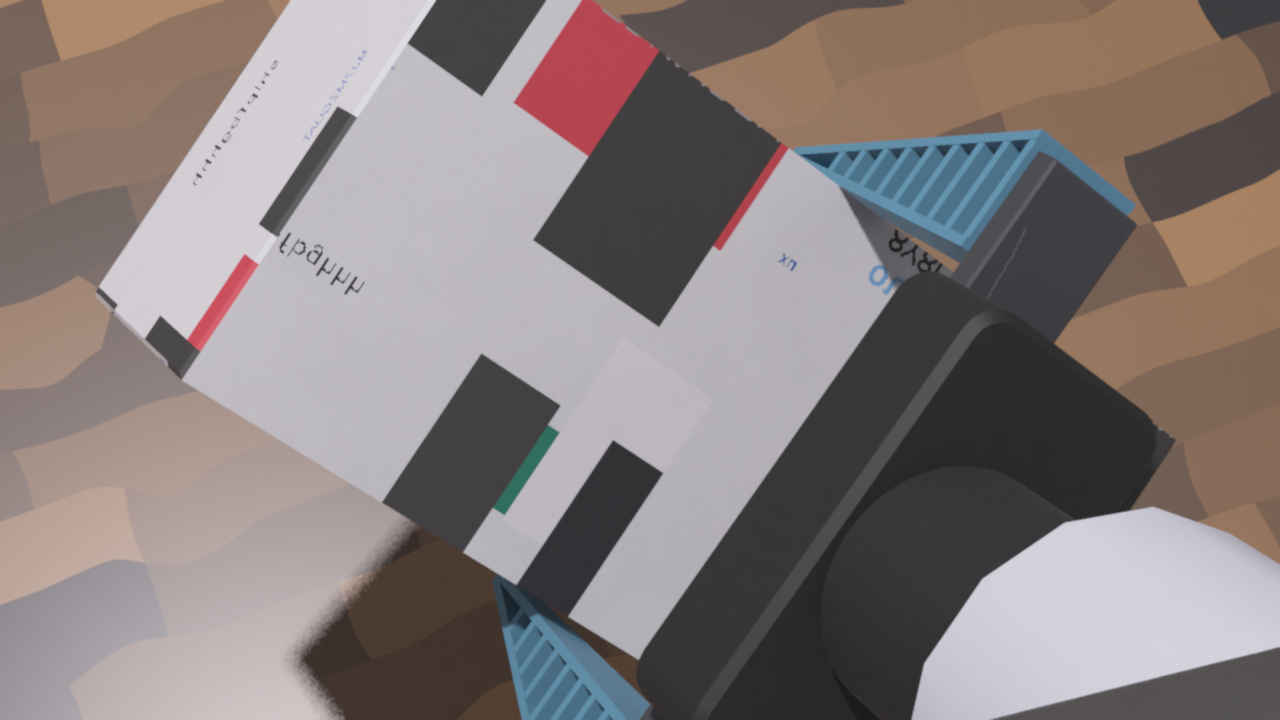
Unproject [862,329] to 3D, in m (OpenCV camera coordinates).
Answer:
(0.040, -0.005, 0.512)

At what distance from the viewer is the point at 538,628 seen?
50.1 cm

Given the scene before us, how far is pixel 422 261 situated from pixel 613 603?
0.074m

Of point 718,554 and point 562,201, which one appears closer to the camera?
point 718,554

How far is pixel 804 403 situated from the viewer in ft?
1.675

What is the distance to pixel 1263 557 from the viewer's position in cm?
37.8

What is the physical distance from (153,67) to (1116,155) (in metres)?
0.232

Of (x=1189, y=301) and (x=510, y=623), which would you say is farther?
(x=1189, y=301)

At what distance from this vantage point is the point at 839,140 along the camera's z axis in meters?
0.687

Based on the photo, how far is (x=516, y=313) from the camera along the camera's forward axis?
0.483 metres

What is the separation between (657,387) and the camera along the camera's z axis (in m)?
0.498

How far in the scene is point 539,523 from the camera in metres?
0.495

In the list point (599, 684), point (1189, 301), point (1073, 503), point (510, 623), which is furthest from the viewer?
point (1189, 301)

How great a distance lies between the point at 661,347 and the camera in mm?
496

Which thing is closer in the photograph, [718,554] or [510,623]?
[718,554]

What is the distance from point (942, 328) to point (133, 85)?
32.1 centimetres

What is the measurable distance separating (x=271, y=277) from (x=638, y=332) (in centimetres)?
6.7

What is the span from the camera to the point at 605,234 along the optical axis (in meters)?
0.486

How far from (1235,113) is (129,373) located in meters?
0.269

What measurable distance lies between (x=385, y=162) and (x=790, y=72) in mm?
243

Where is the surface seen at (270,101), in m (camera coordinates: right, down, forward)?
(-0.063, -0.044, 0.495)

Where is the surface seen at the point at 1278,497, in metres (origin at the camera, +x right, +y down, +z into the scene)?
(0.145, 0.031, 0.654)

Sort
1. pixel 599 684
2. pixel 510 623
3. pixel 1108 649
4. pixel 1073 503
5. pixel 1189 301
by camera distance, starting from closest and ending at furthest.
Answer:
1. pixel 1108 649
2. pixel 1073 503
3. pixel 599 684
4. pixel 510 623
5. pixel 1189 301
